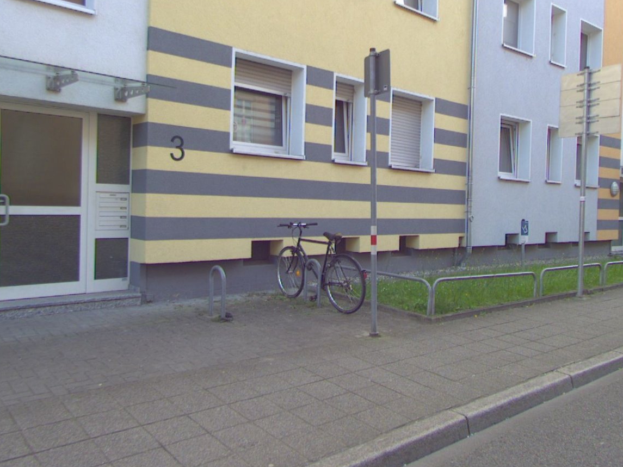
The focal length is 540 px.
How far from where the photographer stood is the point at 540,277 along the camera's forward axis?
32.0ft

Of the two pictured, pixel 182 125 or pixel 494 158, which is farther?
pixel 494 158

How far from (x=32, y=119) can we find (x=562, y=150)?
38.0 ft

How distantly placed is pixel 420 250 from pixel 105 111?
20.1ft

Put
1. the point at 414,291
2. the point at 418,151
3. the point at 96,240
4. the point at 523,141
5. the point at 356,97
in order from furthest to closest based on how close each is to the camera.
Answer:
1. the point at 523,141
2. the point at 418,151
3. the point at 356,97
4. the point at 414,291
5. the point at 96,240

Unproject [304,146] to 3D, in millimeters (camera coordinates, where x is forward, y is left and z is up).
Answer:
(8088, 101, 1260)

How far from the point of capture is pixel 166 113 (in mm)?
6606

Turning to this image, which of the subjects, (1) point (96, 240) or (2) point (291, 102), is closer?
(1) point (96, 240)

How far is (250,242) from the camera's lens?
24.7 feet

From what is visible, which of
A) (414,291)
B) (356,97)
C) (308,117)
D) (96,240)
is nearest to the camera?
(96,240)

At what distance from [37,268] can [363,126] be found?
5288mm

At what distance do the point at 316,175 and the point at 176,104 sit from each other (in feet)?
8.11

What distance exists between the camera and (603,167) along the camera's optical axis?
14.4 meters

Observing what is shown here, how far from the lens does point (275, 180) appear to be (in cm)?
774

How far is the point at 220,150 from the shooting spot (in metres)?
7.13

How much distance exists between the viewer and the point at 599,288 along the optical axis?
29.8 feet

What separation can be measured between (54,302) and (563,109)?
26.3ft

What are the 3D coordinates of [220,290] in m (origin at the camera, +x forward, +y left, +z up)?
(7.45, 1.25, -0.75)

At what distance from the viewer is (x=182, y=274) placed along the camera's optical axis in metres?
7.06

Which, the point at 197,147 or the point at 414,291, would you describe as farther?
the point at 414,291

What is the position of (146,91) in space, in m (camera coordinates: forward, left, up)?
(6.46, 2.00, 1.66)

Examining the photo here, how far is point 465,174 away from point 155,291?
672cm

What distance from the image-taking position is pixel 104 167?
260 inches
